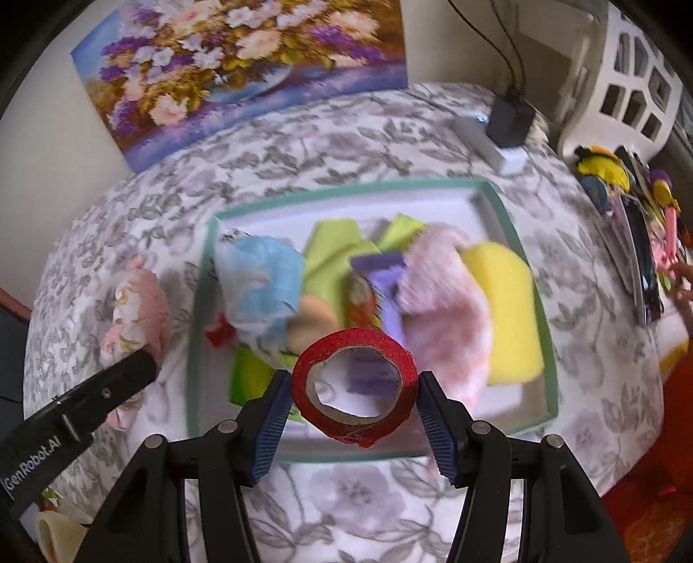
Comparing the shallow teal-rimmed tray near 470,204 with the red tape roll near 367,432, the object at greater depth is the shallow teal-rimmed tray.
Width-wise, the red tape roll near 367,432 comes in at 5.5 cm.
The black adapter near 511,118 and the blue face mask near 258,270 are 31.0 cm apart.
